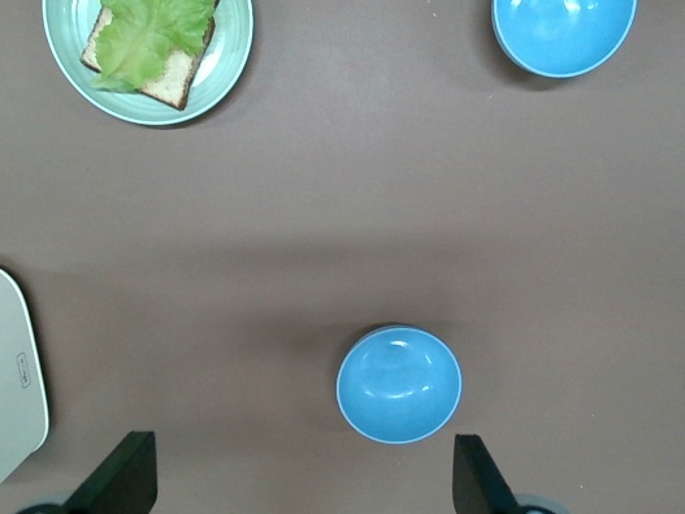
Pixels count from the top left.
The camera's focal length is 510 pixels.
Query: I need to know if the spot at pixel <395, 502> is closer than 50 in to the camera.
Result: Yes.
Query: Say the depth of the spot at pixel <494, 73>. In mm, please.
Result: 521 mm.
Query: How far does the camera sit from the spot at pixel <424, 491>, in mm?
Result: 623 mm.
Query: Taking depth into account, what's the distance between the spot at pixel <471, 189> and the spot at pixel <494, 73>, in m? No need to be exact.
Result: 0.12 m.
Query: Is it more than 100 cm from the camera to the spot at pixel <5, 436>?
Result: No.
